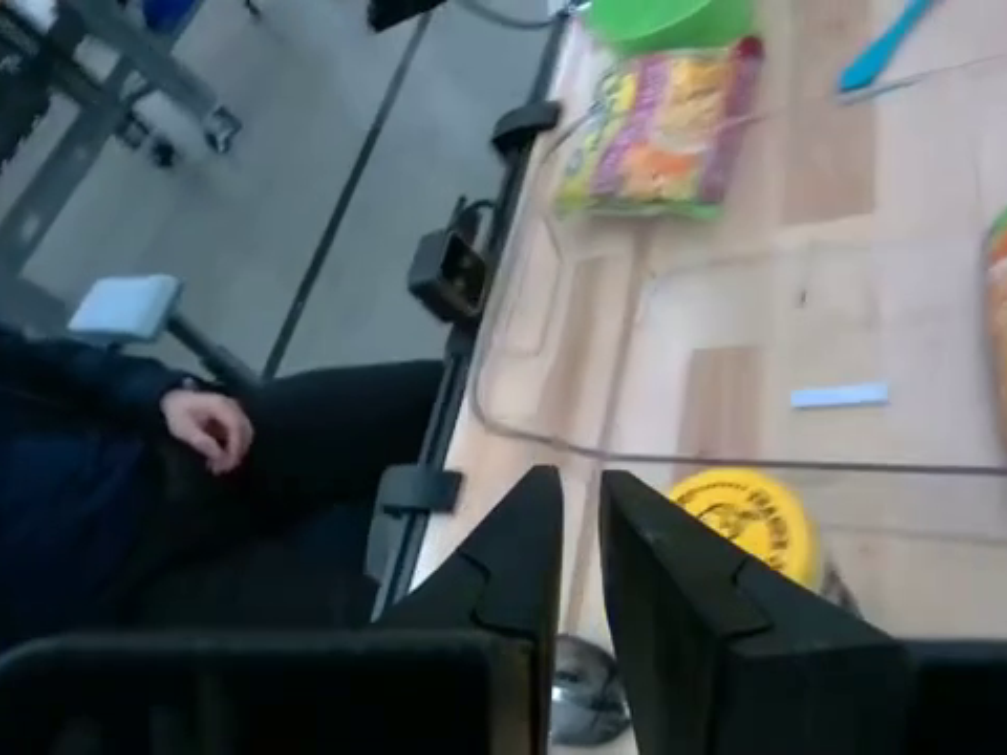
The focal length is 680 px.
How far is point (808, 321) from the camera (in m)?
0.332
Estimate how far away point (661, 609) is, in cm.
7.3
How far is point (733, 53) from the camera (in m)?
0.410
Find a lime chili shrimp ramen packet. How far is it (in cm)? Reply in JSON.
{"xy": [666, 122], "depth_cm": 39.6}
